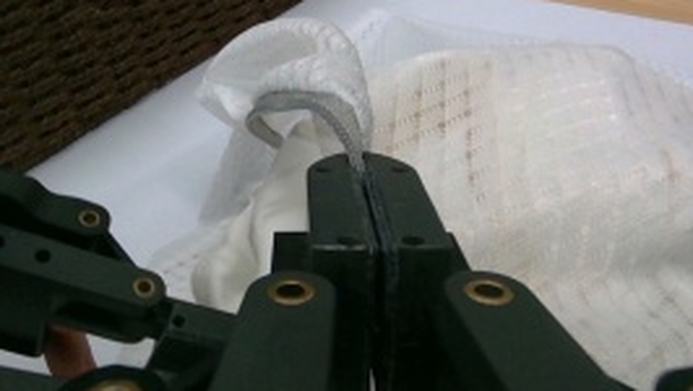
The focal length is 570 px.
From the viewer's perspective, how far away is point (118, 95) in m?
0.336

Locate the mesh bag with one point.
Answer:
(603, 175)

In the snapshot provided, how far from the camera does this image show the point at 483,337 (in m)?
0.064

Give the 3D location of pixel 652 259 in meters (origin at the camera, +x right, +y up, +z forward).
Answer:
(0.078, -0.016, 0.151)

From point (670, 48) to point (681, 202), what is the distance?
0.758 feet

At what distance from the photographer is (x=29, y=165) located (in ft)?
1.003

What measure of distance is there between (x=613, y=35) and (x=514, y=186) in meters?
0.244

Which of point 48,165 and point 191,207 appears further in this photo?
point 48,165

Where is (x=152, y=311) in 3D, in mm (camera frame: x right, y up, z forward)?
(-46, -28, 134)

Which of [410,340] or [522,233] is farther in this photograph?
[522,233]

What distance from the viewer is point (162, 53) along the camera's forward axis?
35.3 cm

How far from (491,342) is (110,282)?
95 millimetres

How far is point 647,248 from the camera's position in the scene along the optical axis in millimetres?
151

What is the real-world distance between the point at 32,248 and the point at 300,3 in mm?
359

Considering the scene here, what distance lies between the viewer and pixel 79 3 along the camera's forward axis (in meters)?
0.297

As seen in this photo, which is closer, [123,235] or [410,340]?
[410,340]

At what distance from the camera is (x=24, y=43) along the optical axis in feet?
0.924

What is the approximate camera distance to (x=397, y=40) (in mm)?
377
